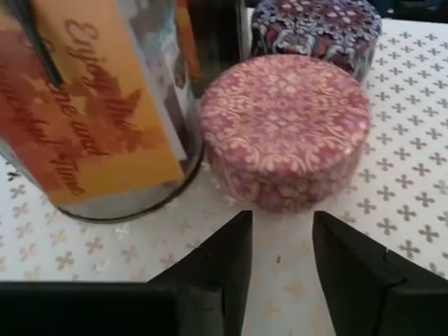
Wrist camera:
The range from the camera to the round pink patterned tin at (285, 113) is 109 millimeters.
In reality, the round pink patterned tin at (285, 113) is 57 millimeters wide.
